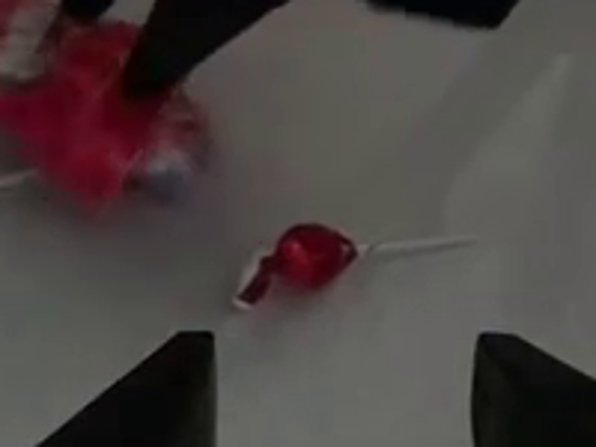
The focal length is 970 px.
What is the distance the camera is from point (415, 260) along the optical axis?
0.308 meters

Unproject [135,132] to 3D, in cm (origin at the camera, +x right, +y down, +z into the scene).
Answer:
(-4.6, -2.6, 27.4)

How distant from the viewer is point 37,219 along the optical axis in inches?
10.92

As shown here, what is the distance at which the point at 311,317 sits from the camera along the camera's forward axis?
0.285 metres

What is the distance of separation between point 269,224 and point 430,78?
9.9cm

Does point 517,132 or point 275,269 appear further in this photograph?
point 517,132

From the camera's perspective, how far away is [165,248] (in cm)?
28.4

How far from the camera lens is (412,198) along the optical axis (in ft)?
1.060

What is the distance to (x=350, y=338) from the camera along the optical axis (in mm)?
285

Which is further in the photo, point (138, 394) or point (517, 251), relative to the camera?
point (517, 251)

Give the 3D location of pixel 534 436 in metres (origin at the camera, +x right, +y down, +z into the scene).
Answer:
(0.021, 0.019, 0.089)

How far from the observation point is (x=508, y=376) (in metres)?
0.096

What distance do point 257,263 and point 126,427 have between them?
0.201 m

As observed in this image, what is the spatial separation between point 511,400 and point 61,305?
0.191m

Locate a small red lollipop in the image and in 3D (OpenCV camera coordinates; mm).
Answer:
(299, 257), at (0, 10, 277)

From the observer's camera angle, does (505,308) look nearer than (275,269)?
No

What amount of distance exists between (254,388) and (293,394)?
1.1 centimetres

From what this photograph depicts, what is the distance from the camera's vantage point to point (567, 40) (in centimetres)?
39.7
